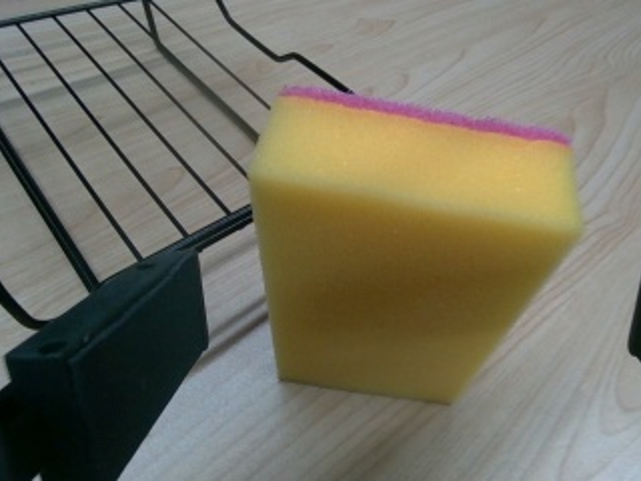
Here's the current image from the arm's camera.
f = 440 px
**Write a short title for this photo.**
Yellow sponge beside a black wire rack

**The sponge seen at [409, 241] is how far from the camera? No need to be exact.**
9 cm

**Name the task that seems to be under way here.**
Possibly picking up or placing a sponge

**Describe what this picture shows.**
A yellow sponge with a pink scouring layer stands on a light wood-grain surface next to a black wire rack, with dark gripper parts at the edges of the view.

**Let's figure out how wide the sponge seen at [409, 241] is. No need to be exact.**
7 cm

